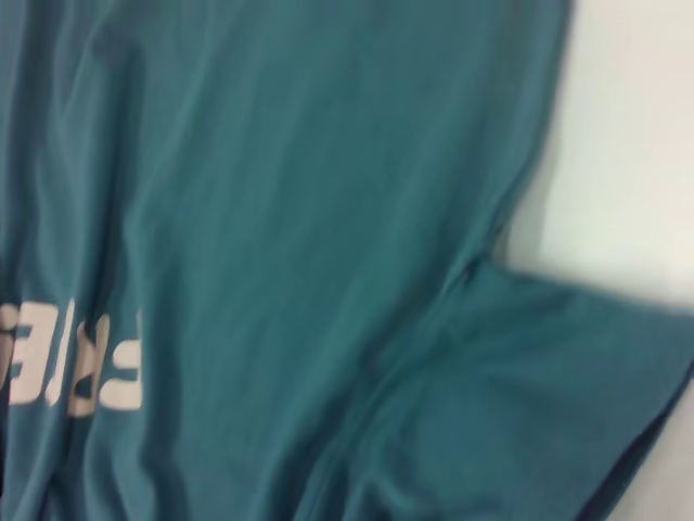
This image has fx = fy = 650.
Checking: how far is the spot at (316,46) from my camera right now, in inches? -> 11.9 inches
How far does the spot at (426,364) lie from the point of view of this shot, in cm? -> 24.7 centimetres
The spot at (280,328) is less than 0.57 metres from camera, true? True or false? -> True
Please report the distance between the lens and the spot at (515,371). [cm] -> 23.1 centimetres
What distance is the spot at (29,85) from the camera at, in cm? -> 39.9 centimetres
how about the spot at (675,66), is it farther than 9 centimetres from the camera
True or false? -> True
